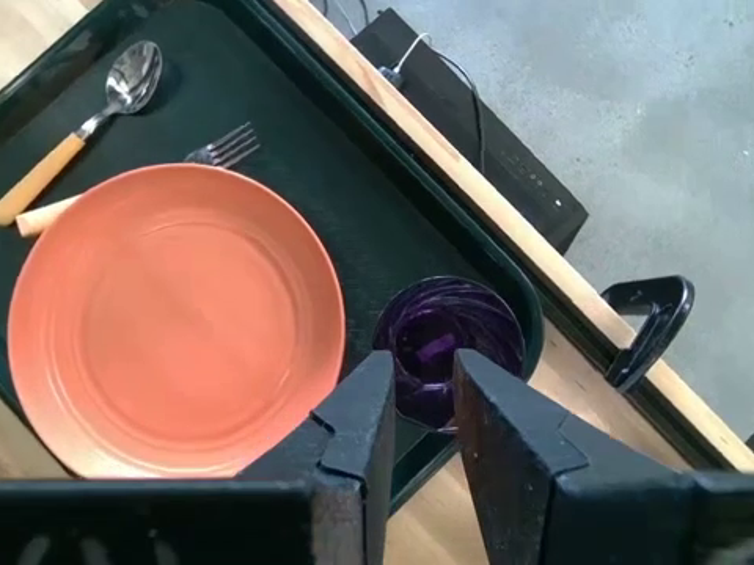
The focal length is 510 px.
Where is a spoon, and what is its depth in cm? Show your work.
Location: (135, 72)
Edge pixels: (23, 211), (157, 49)
Size in pixels = sqrt((157 - 23)**2 + (211 - 49)**2) = 210 px
Physical size ~ 17.2 cm
Depth = focal length * physical size / size in pixels = 510 * 17.2 / 210 = 41.8 cm
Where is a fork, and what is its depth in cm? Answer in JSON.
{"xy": [222, 154], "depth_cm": 41.8}
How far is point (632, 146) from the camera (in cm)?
129.9
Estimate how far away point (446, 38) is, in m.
1.33
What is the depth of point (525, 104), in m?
1.31
